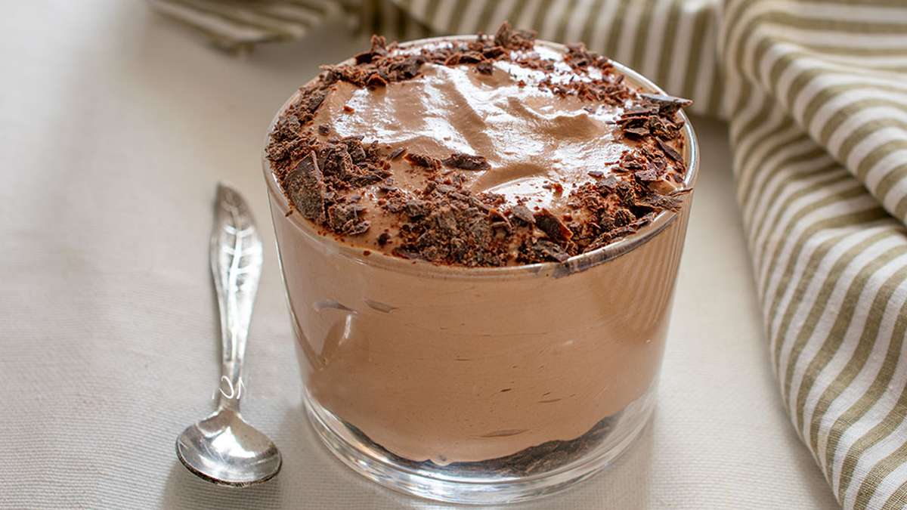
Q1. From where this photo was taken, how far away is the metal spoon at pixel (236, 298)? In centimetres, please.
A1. 35 centimetres

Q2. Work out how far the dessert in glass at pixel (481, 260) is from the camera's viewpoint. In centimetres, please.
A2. 26 centimetres

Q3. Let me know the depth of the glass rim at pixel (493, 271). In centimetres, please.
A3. 26 centimetres

